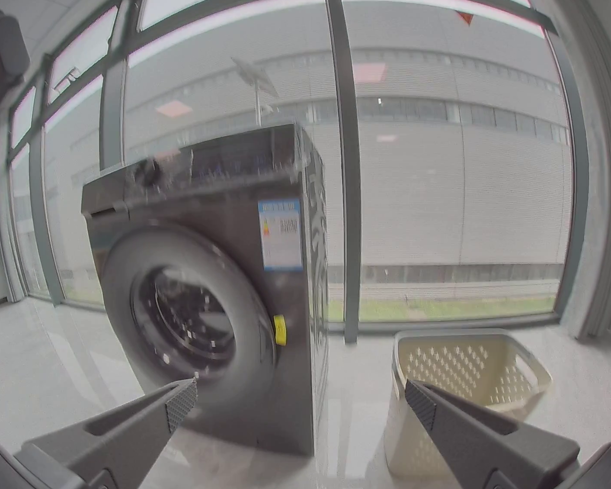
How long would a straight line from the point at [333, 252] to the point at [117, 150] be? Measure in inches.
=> 60.5 in.
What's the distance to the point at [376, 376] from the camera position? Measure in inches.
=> 32.2 in.
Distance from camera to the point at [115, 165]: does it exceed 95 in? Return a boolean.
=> False
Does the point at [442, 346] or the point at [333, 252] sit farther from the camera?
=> The point at [333, 252].
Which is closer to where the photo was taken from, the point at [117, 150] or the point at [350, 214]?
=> The point at [350, 214].
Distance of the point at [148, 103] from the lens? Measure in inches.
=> 44.1 in.
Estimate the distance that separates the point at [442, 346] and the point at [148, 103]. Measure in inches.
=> 75.3 in.
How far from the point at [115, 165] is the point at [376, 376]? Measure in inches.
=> 75.4 in.
